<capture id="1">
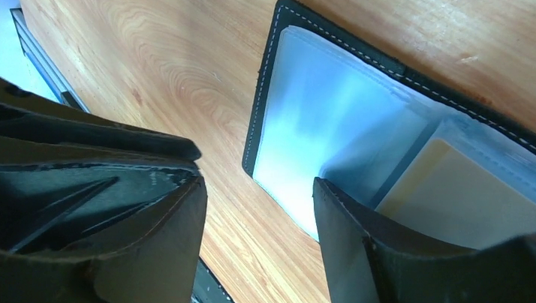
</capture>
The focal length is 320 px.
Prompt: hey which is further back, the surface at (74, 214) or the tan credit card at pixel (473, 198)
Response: surface at (74, 214)

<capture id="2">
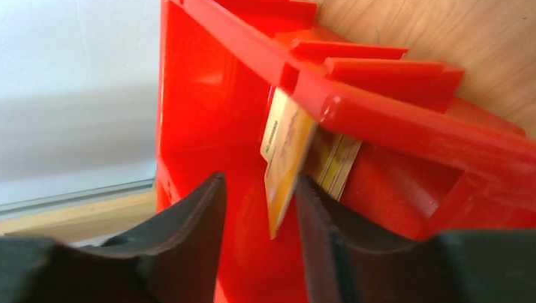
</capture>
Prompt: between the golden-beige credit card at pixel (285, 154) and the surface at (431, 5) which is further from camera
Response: golden-beige credit card at pixel (285, 154)

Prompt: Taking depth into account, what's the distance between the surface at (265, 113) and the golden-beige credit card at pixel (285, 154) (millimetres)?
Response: 66

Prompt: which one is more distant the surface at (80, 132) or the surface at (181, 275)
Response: surface at (80, 132)

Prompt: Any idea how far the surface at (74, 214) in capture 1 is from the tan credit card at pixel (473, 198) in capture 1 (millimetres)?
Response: 152

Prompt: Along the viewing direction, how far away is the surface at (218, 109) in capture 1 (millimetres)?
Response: 196

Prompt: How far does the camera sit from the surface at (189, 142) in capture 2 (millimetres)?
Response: 219

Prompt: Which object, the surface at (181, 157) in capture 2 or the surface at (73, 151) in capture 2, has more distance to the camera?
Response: surface at (73, 151) in capture 2

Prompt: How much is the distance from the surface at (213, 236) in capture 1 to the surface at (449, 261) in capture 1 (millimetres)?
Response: 246

